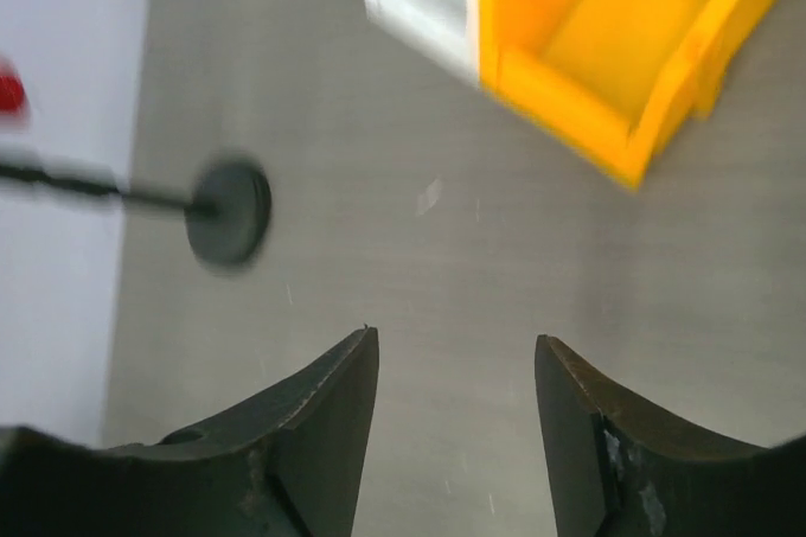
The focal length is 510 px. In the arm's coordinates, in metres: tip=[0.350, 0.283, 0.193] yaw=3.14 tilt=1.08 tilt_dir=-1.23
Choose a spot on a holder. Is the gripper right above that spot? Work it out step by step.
Holder: pixel (620, 65)
Spot straight below the gripper: (615, 342)
Offset right in the image: about 0.011 m
Offset up in the image: about 0.160 m
Image right, in the arm's axes = (cos(yaw), sin(yaw)) = (cos(3.14), sin(3.14)) = (-1.000, 0.002)
Image up, in the arm's axes = (-sin(yaw), cos(yaw)) = (-0.002, -1.000)
Move = offset right * image right + offset up * image up = 0.011 * (-1.000, 0.002) + 0.160 * (-0.002, -1.000) = (-0.011, -0.160) m
Target = tip + move = (0.350, 0.283) + (-0.011, -0.160) = (0.339, 0.123) m
Length of the move = sqrt((-0.011)^2 + (-0.160)^2) = 0.160 m
Lined up (within 0.02 m)? 0.160 >= 0.02, so no
